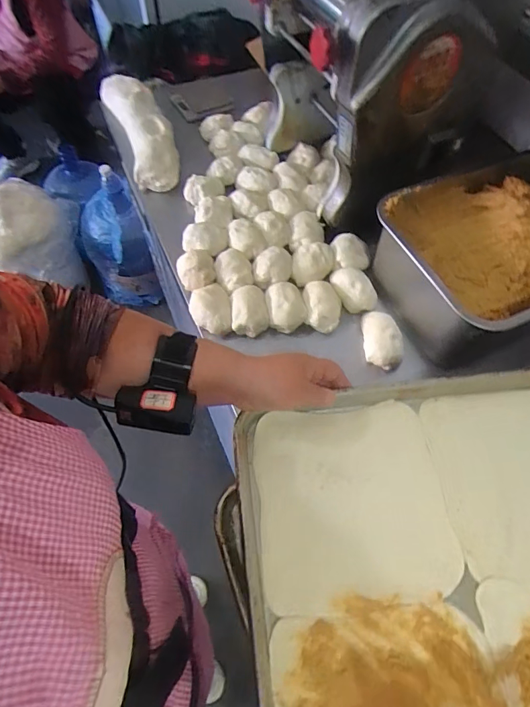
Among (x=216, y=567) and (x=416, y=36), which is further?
(x=216, y=567)

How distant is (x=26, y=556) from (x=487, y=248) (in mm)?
671

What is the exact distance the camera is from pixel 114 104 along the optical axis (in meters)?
0.897

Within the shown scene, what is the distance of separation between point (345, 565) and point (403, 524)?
6.8 cm

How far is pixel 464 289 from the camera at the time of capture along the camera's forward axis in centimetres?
61.3

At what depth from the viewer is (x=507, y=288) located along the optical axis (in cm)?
60.9

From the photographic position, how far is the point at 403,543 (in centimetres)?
39.6

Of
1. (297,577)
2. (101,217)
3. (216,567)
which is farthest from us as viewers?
(101,217)

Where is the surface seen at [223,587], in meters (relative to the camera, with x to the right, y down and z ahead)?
(-0.111, 0.626, 1.124)

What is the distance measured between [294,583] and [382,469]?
0.139m

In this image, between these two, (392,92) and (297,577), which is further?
(392,92)

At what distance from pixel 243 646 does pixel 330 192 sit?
1081 mm

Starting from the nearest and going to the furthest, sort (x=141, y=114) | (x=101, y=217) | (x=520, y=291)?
(x=520, y=291)
(x=141, y=114)
(x=101, y=217)

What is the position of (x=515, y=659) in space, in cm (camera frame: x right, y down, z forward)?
(20.9, 25.6, 35.1)

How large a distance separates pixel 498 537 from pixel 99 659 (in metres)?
0.360

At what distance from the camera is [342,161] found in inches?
25.74

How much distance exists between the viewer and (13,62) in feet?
4.716

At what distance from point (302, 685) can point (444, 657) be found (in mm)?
122

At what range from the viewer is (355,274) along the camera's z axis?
701mm

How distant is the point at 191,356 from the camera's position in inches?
15.32

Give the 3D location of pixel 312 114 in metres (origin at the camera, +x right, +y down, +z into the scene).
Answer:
(0.093, -0.469, 0.823)

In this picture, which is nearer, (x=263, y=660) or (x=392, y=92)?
(x=263, y=660)

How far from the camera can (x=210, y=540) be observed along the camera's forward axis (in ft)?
3.945
